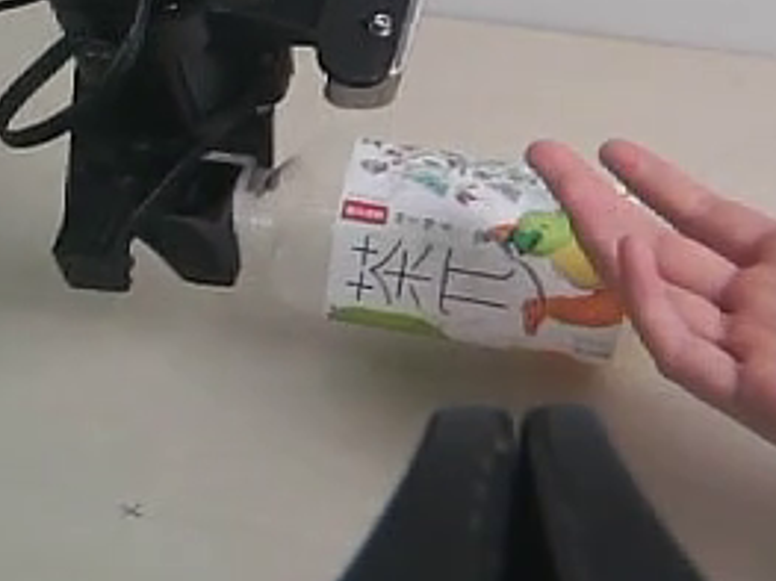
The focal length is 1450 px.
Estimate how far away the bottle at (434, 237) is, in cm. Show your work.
Actual span ~ 6.5 cm
Edges: (418, 332), (449, 152)
Apparent span = sqrt((449 - 418)**2 + (332 - 152)**2) = 183 px
Distance = focal length * actual span / apparent span = 1450 * 6.5 / 183 = 51.5 cm
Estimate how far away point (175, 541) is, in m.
0.496
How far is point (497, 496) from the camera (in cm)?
9.9
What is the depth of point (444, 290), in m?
0.500
